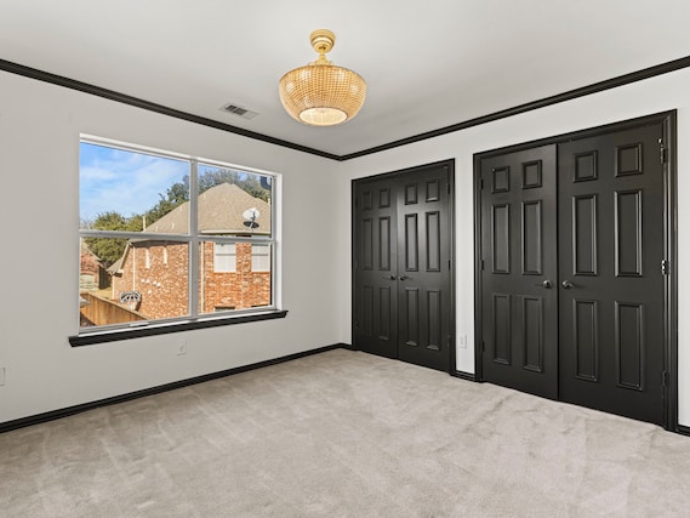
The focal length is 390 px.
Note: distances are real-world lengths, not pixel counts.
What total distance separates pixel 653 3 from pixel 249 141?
336 centimetres

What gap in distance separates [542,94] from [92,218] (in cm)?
382

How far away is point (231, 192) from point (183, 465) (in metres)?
2.68

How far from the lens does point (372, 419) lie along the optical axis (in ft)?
9.55

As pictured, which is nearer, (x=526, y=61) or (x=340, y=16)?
(x=340, y=16)

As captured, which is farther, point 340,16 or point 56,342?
point 56,342

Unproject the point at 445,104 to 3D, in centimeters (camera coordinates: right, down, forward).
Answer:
(88, -134, 344)

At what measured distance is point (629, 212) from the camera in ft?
9.56

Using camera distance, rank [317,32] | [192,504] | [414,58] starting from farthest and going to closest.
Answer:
1. [414,58]
2. [317,32]
3. [192,504]

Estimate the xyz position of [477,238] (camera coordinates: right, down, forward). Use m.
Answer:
(1.28, -0.20, 3.81)

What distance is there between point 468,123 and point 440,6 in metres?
1.87

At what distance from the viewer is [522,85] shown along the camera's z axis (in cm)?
307

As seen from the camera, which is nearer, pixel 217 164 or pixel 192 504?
pixel 192 504

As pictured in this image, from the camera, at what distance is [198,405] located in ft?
10.4

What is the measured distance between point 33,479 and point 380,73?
10.8ft

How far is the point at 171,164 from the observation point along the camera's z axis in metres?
3.67

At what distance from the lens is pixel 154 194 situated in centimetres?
356

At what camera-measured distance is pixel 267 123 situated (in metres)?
3.90

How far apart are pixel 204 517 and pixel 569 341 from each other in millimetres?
2919

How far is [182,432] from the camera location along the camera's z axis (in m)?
2.68

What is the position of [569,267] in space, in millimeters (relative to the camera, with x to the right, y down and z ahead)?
(1837, 69, 3237)

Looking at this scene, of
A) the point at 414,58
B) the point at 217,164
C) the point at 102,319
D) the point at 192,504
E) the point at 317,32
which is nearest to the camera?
the point at 192,504

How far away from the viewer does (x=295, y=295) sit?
4.64m
